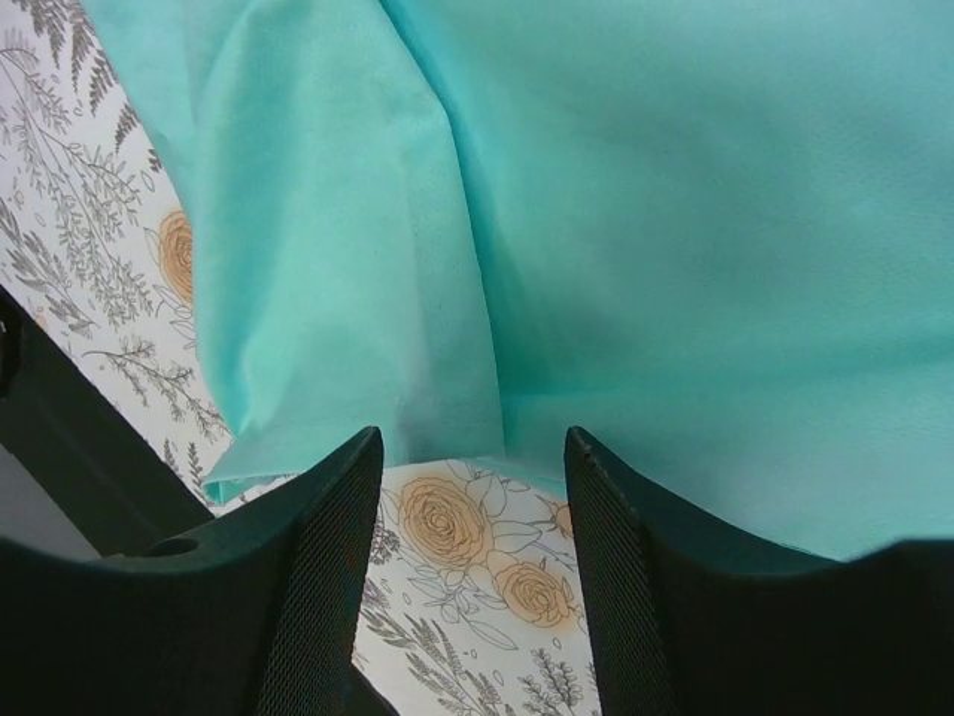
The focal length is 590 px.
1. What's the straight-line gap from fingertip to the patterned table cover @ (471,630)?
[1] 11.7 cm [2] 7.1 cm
[1]
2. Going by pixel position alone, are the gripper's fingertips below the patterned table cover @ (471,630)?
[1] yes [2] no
[2]
